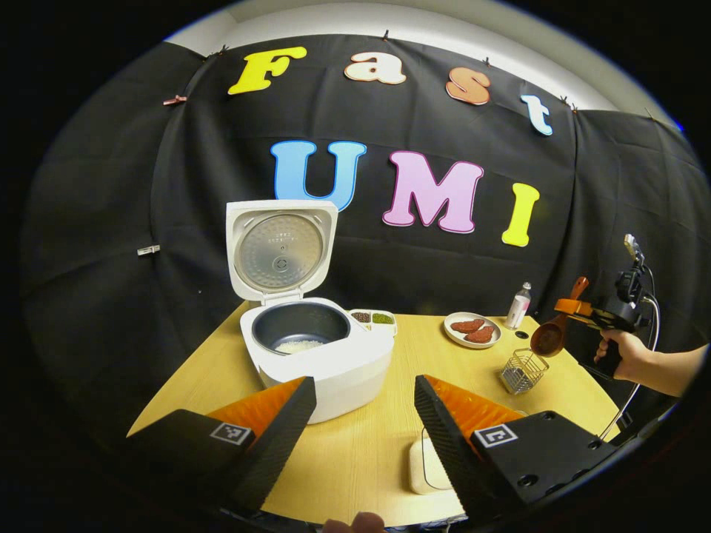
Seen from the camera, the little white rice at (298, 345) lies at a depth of 21.2 inches.
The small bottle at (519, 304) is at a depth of 27.3 inches.
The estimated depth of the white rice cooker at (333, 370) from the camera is 12.3 inches.
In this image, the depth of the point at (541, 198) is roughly 30.3 inches.
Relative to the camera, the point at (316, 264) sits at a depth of 22.9 inches.
